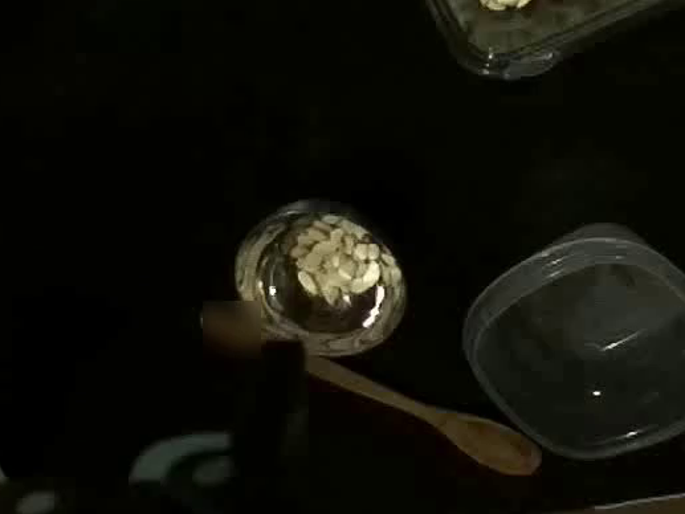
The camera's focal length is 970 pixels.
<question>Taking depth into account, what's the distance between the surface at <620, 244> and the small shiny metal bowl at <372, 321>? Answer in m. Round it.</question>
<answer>0.18 m.</answer>
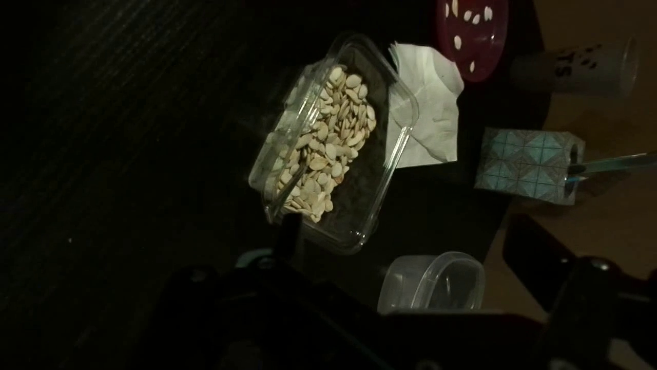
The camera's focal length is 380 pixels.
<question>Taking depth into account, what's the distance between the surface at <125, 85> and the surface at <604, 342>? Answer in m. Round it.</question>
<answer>0.29 m.</answer>
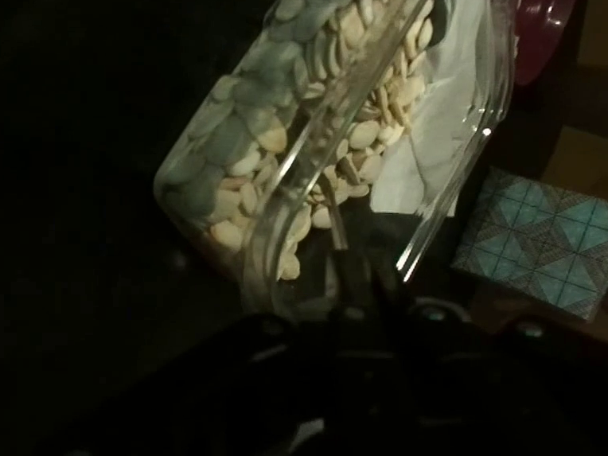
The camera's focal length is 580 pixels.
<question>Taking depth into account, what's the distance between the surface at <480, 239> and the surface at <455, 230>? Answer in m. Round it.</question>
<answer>0.03 m.</answer>
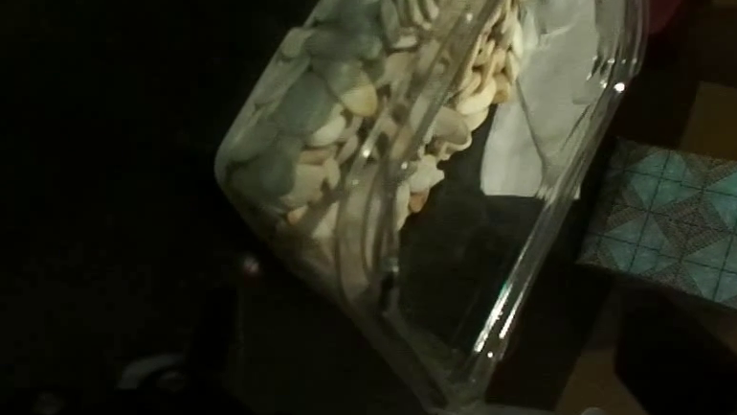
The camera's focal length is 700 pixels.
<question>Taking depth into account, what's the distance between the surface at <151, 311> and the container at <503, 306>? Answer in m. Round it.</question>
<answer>0.13 m.</answer>
